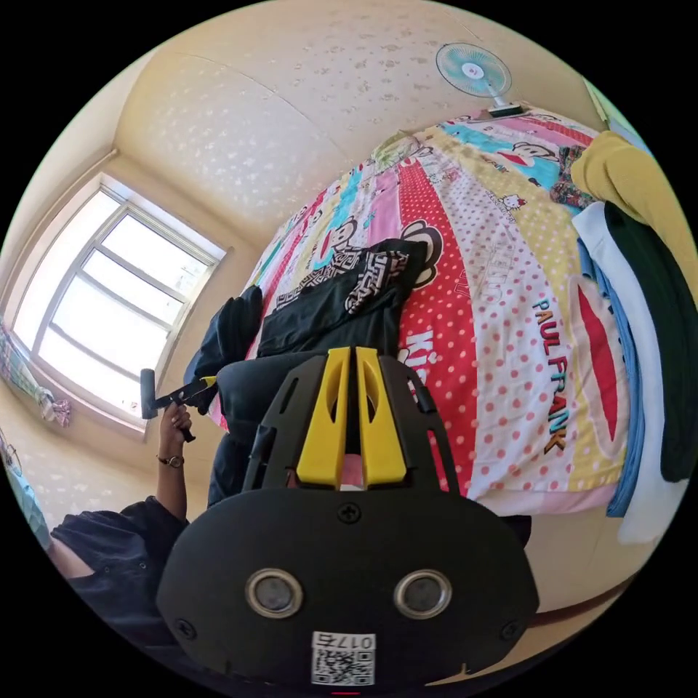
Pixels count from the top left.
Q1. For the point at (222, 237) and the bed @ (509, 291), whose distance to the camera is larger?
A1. The point at (222, 237)

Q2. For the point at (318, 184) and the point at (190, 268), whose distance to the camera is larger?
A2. The point at (190, 268)

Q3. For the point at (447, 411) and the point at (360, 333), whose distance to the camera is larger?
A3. The point at (360, 333)

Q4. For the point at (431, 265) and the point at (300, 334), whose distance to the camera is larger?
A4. The point at (300, 334)

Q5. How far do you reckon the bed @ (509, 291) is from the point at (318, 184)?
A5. Roughly 66.3 in

